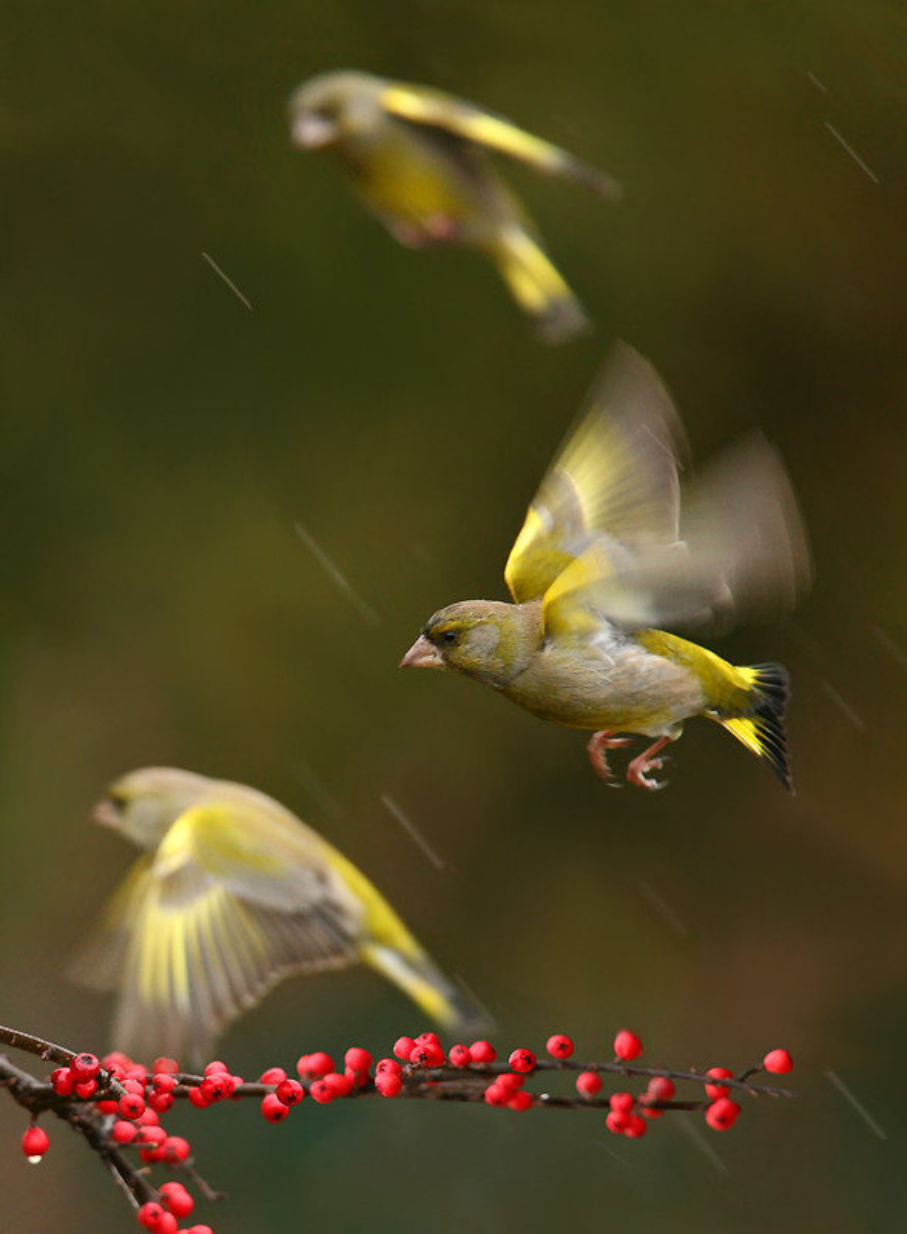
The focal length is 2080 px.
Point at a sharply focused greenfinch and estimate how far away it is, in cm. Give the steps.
Pixel: (636, 586)
Edges: (593, 765), (670, 401)
Size in the image = √((670 − 593)² + (765 − 401)²) = 372 px
True size ≈ 13.5 cm
Depth = focal length × true size ÷ size in the image = 2080 × 13.5 ÷ 372 = 75.5 cm
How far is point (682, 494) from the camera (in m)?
0.765
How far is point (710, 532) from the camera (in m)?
0.742
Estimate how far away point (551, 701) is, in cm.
74.4
